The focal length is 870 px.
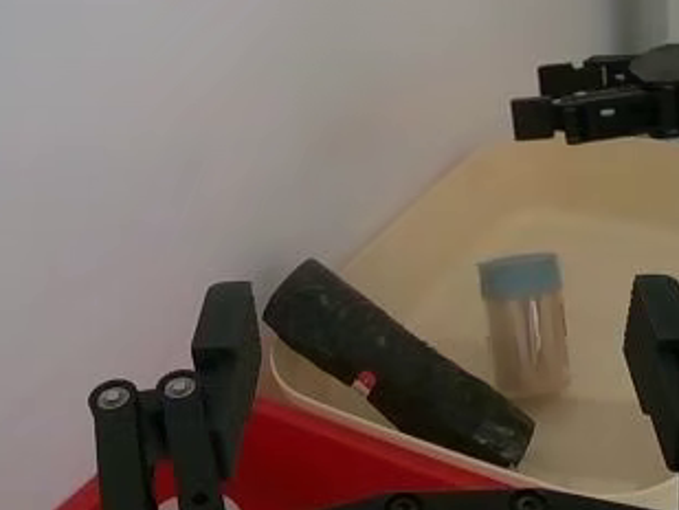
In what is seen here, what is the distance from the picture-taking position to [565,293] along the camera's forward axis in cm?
64.9

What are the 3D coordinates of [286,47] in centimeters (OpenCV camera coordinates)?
(-2.9, -11.8, 49.4)

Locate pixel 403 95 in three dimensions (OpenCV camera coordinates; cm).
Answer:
(4.5, -11.2, 60.4)

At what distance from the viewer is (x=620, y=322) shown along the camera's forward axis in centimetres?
60.8

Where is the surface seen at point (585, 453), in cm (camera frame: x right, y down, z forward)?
(14.9, 12.0, 51.4)

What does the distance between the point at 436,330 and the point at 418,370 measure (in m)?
0.168

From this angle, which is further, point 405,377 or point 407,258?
point 407,258

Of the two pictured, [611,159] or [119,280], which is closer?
[119,280]

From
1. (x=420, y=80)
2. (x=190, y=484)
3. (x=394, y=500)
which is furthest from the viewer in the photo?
(x=420, y=80)

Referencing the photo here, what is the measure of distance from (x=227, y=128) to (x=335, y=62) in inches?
3.84

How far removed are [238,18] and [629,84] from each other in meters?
0.206

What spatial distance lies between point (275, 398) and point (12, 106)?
0.205m

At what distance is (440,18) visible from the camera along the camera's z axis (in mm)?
619

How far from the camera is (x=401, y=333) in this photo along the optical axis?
1.572ft

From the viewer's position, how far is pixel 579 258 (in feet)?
2.234

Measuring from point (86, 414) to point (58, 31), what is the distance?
18.6cm

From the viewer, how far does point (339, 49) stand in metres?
0.534

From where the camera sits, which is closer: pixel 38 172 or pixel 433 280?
pixel 38 172

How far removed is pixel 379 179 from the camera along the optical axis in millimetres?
603

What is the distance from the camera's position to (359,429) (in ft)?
1.460

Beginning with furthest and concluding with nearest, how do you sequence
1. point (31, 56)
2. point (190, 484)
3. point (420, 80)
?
point (420, 80)
point (31, 56)
point (190, 484)

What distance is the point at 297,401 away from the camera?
470 mm

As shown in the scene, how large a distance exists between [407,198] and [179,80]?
249 mm
